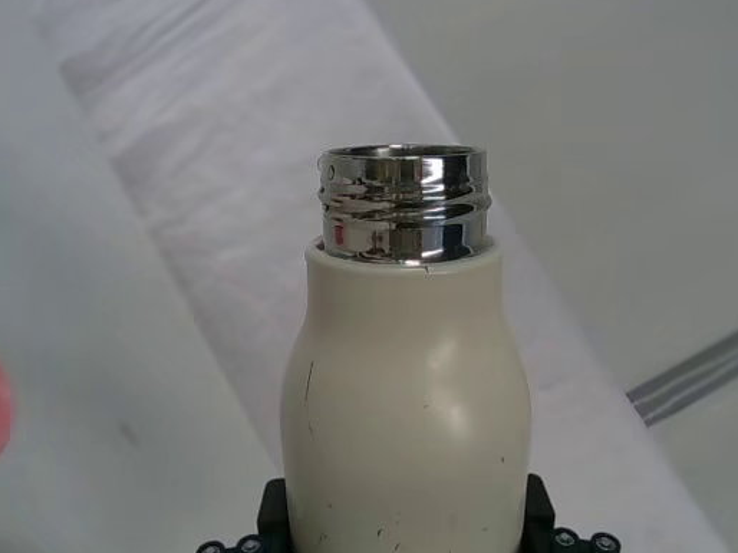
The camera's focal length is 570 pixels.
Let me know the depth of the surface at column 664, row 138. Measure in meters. Approximately 0.759 m.
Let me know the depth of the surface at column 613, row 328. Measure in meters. Approximately 0.747 m.
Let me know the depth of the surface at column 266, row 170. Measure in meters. Approximately 0.619 m.
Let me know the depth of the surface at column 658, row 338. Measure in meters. Approximately 0.729 m.
